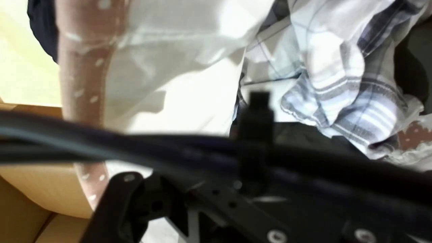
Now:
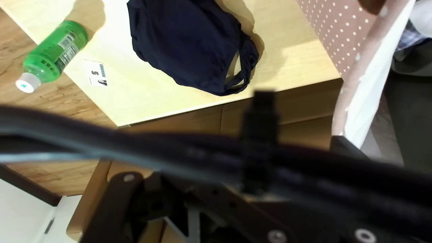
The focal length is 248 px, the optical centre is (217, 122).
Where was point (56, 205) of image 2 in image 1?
out of view
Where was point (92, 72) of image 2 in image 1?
out of view
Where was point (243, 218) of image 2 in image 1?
on the gripper
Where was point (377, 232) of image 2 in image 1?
on the gripper
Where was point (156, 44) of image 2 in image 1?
[51, 33]
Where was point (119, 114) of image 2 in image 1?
[8, 91]
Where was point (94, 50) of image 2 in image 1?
out of view
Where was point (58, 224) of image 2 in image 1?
out of view
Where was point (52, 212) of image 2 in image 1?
out of view
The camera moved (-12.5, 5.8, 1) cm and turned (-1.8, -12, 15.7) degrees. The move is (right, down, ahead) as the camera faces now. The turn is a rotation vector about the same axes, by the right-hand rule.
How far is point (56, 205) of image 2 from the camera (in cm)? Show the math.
In image 1: out of view, so can't triangulate
Depth by eye: about 252.7 cm
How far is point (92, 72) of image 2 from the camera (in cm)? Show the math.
In image 1: out of view, so can't triangulate
Depth by eye: about 69.8 cm
